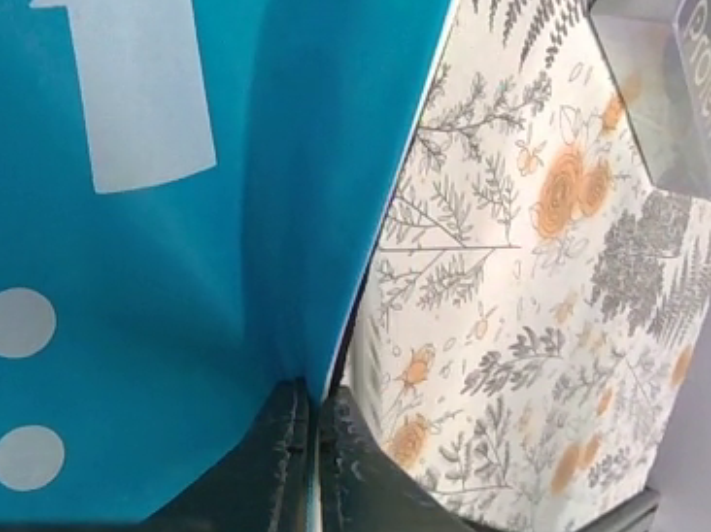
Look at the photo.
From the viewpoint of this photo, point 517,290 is 36.2 cm away.
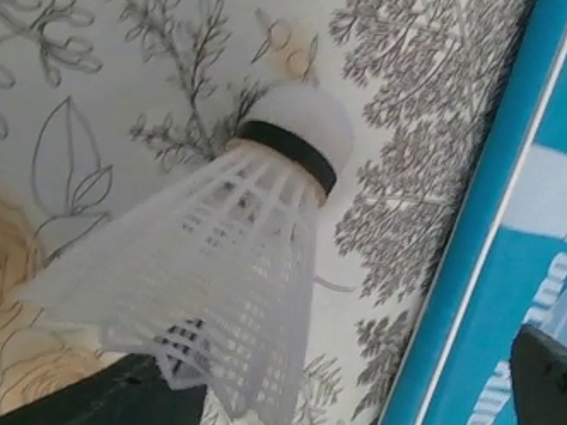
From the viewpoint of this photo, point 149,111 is 15.5 cm away.
